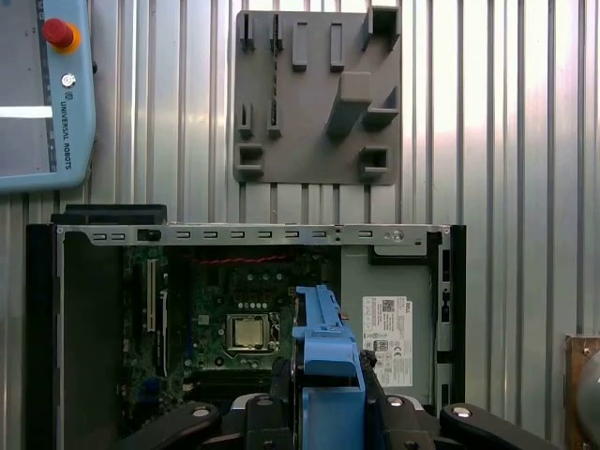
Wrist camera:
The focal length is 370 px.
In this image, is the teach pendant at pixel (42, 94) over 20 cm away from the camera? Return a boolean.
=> True
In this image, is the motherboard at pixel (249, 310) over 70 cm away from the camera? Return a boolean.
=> False
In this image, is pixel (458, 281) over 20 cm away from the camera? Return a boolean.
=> True
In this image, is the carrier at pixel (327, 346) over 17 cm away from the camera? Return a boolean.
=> False
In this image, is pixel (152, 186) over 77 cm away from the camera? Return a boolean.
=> False
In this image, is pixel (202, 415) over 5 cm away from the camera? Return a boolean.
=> True
